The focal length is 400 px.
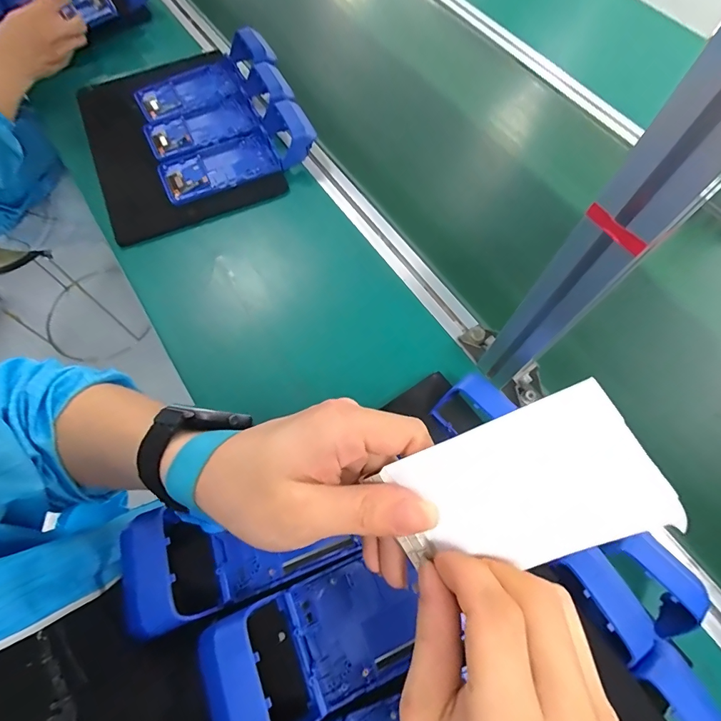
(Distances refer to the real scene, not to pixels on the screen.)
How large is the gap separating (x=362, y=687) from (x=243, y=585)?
4.37 inches

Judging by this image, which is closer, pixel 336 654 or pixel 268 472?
pixel 268 472

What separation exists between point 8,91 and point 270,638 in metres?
0.828

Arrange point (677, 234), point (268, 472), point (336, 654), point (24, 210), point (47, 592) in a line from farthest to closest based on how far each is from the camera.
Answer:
point (24, 210)
point (677, 234)
point (336, 654)
point (47, 592)
point (268, 472)

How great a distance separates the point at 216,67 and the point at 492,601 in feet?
2.823

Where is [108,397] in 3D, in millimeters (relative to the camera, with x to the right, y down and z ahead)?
(-192, 28, 304)

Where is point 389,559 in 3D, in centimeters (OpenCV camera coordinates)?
(1.5, 10.3, 20.6)

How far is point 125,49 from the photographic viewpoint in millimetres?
770

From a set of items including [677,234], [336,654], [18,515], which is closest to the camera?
[18,515]

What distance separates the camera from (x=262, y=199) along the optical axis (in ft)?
1.941

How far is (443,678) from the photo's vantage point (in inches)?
6.29

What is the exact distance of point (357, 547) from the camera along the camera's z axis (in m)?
0.315

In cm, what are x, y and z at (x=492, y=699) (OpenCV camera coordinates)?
(4.4, 11.3, 13.3)

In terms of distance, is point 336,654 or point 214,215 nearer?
point 336,654

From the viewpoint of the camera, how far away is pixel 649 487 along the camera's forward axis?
0.515 ft

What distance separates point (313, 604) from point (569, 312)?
11.55 inches

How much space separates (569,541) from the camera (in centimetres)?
17.8

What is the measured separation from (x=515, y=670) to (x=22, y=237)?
1.192m

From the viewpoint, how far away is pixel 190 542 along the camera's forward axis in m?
0.314

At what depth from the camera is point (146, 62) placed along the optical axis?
79.8 centimetres

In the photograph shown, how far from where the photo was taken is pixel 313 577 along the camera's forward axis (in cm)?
30.6

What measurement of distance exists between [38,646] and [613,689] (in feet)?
1.290

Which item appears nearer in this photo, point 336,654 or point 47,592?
point 47,592
